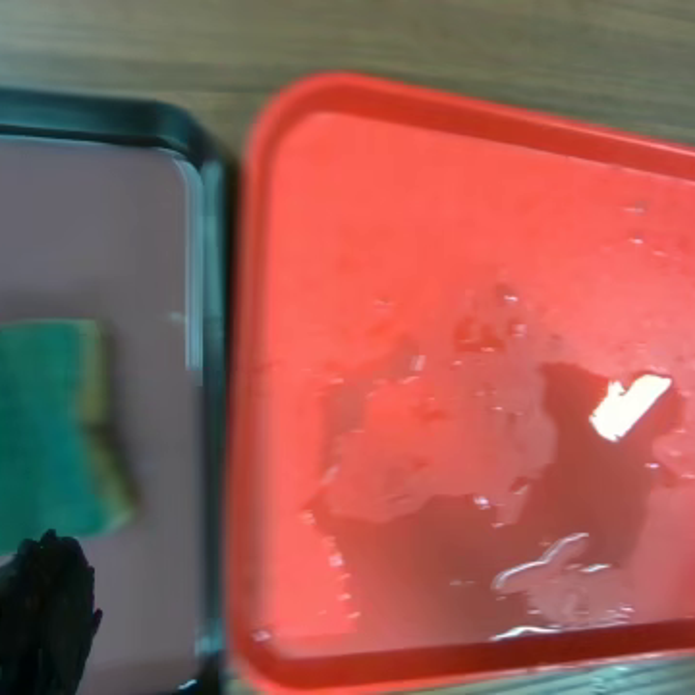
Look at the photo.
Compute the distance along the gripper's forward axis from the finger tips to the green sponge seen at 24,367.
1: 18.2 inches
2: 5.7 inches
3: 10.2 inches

2

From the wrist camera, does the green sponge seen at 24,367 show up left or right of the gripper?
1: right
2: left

2

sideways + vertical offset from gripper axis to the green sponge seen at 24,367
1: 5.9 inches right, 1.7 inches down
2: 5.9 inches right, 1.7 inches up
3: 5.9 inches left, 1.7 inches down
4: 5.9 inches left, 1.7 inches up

3

